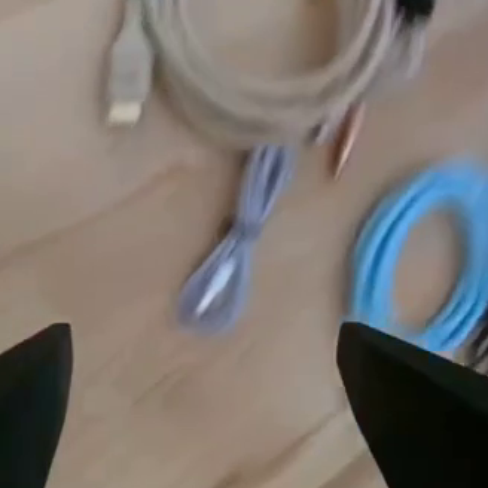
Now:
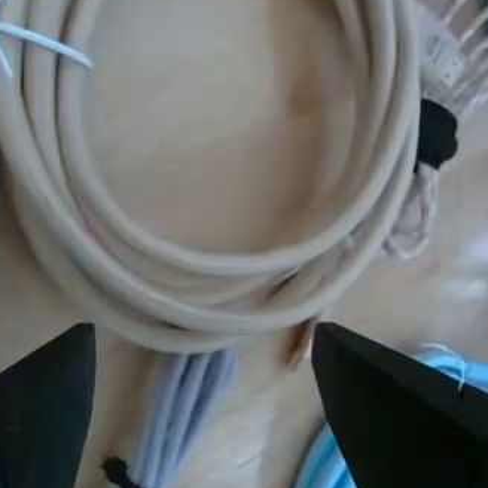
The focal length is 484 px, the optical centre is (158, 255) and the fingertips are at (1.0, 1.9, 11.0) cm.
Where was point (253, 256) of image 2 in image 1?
[291, 80]
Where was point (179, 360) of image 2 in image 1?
[258, 149]
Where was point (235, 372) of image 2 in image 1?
[295, 163]
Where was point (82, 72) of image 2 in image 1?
out of view
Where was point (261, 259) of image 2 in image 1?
[295, 81]
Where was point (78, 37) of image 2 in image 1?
out of view
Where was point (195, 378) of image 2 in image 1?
[269, 157]
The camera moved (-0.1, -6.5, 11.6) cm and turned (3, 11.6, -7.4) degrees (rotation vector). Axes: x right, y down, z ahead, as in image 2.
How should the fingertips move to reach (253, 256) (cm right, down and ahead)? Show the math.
Same point in image 1: (291, 80)
Lens distortion: small
With the camera's turn undone = (291, 80) rotated by (-3, -11.6, 7.4) degrees = (207, 125)
Shift in y = 125 - 256 = -131 px
Pixels from centre = 125 - 255 = -130 px
Depth = (focal length * move down - pixels from centre * move ahead) / shift = (484 * (-6.5) - (-130) * 11.6) / (-131) = (-3146 - (-1508)) / (-131) = -1638 / (-131) = 12.5 cm
Right of the camera = (x - centre x) * depth / focal length = (253 - 158) * 12.5 / 484 = 2.5 cm
Down from the camera = (y - centre y) * depth / focal length = (256 - 255) * 12.5 / 484 = 0.0 cm
From the fingertips = (right, down, depth) - fingertips = (2.5, 0.0, 12.5) - (1.0, 1.9, 11.0) = (1.5, -1.9, 1.5) cm
Would the fingertips close on that exact spot? no
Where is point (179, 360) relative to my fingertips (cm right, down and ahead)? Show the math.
Same point in image 1: (258, 149)
Lens distortion: small
With the camera's turn undone = (258, 149) rotated by (-3, -11.6, 7.4) degrees = (169, 184)
Shift in y = 184 - 360 = -176 px
Pixels from centre = 184 - 255 = -71 px
Depth = (focal length * move down - pixels from centre * move ahead) / shift = (484 * (-6.5) - (-71) * 11.6) / (-176) = (-3146 - (-823.6)) / (-176) = -2322.4 / (-176) = 13.2 cm
Right of the camera = (x - centre x) * depth / focal length = (179 - 158) * 13.2 / 484 = 0.6 cm
Down from the camera = (y - centre y) * depth / focal length = (360 - 255) * 13.2 / 484 = 2.9 cm
From the fingertips = (right, down, depth) - fingertips = (0.6, 2.9, 13.2) - (1.0, 1.9, 11.0) = (-0.4, 1.0, 2.2) cm
Would the fingertips close on that exact spot? no
